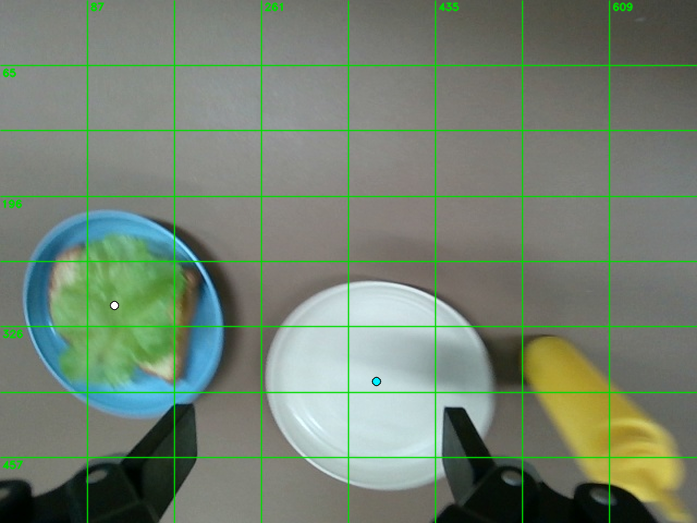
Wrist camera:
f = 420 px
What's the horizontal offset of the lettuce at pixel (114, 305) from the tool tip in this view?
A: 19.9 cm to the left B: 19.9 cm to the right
A
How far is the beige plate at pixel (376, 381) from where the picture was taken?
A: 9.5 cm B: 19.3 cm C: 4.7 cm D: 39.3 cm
D
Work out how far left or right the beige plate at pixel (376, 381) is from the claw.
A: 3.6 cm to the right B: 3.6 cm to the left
A
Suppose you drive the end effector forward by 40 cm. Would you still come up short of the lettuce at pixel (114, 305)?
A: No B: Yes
A
